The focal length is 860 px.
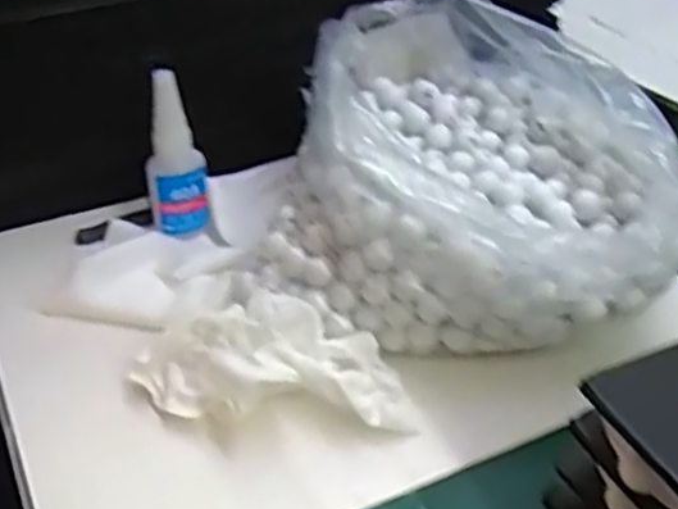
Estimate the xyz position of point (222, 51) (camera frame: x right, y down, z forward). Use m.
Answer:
(-0.074, -0.129, 0.545)

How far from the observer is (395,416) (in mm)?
417

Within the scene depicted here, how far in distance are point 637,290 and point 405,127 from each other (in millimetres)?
175

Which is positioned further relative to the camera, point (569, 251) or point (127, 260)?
point (127, 260)

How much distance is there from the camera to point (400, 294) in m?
0.434

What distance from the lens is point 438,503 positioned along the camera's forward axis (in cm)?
39.2

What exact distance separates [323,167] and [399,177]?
0.186 feet

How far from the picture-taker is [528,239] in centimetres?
38.8

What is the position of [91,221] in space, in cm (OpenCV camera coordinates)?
(-15.9, -2.1, 54.7)

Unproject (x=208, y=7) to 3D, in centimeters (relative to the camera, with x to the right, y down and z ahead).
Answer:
(-7.9, -15.0, 51.8)

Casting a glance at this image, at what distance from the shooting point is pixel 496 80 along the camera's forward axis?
0.563 m

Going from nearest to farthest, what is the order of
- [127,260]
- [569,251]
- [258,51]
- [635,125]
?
[569,251]
[635,125]
[127,260]
[258,51]

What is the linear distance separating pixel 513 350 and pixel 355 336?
85mm

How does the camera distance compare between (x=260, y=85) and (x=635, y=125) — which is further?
(x=260, y=85)

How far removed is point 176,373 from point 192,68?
0.706ft

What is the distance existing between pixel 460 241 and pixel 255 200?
0.215 metres

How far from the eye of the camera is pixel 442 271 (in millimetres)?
422

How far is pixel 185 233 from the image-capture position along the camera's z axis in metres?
0.543

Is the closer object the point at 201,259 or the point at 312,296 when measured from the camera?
the point at 312,296

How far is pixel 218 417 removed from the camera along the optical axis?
0.414 meters

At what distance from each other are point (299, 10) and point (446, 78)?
0.109 m

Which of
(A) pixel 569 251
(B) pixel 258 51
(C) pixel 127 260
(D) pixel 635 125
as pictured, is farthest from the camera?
(B) pixel 258 51

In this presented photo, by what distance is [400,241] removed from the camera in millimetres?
435
